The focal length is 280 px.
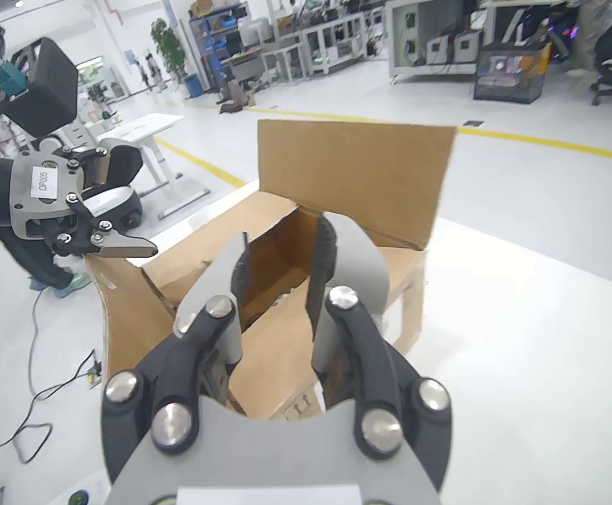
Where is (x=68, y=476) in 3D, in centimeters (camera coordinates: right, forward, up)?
(-83.6, 87.8, -79.6)

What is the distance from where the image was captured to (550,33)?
92.97 inches

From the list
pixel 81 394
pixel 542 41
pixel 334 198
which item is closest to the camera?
pixel 334 198

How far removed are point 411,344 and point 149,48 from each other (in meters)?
7.209

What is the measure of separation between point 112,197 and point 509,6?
351.9cm

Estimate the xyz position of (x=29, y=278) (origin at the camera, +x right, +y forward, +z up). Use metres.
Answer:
(-2.102, 1.880, -0.205)

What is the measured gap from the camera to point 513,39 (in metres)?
2.332

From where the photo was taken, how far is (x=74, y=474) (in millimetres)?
884

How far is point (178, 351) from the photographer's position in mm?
68

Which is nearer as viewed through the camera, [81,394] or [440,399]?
[440,399]

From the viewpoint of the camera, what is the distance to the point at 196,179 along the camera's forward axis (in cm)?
254.3

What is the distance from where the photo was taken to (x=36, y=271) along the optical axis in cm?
148.2

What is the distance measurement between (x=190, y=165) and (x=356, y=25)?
405.9 cm

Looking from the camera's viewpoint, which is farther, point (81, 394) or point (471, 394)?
point (81, 394)

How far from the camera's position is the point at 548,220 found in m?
1.318

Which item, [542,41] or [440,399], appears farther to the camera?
[542,41]

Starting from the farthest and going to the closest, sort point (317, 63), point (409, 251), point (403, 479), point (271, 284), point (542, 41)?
1. point (317, 63)
2. point (542, 41)
3. point (271, 284)
4. point (409, 251)
5. point (403, 479)

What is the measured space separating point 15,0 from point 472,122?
7.485 metres

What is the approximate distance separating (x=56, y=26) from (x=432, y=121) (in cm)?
676.9

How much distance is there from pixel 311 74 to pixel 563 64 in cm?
346.6

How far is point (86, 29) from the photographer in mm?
4549

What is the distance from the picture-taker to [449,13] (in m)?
2.813

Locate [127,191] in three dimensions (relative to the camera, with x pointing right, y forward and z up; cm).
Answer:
(-141.3, 203.6, 47.2)
